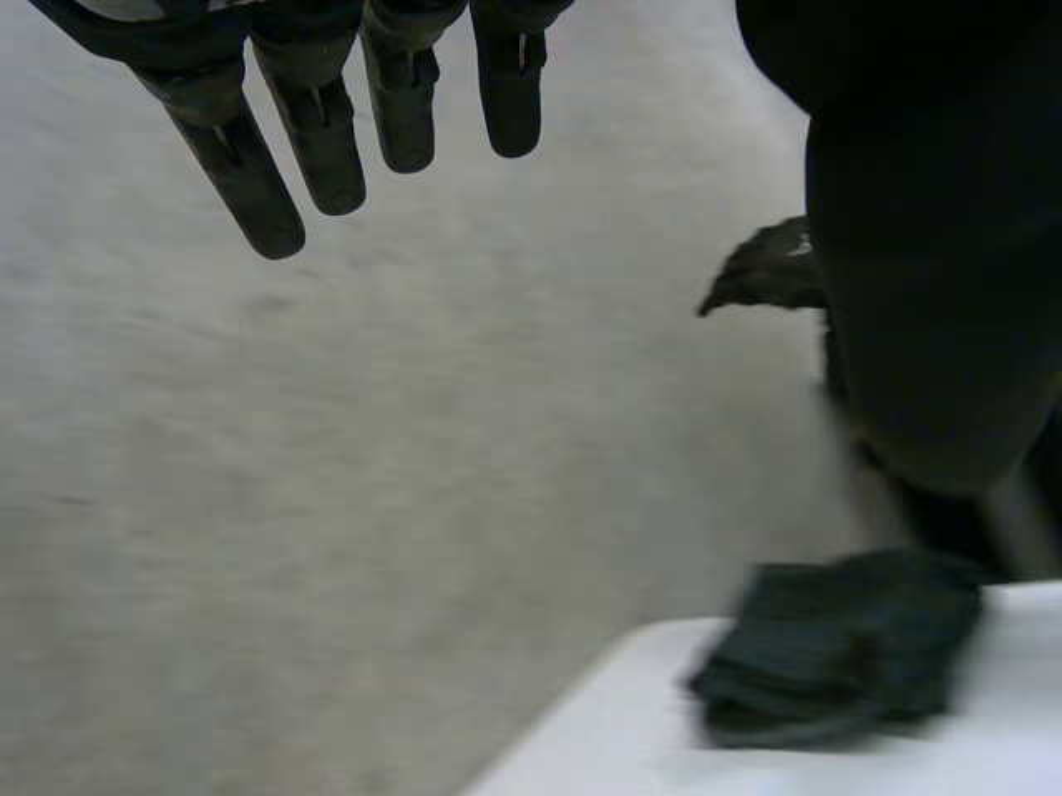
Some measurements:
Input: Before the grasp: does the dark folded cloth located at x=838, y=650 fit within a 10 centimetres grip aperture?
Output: no
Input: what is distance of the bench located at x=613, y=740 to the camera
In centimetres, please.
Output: approx. 66.6 centimetres
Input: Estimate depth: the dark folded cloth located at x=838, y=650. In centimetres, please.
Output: approx. 52.3 centimetres
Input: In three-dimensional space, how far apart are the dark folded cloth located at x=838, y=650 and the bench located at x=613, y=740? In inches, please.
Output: approx. 10.3 inches
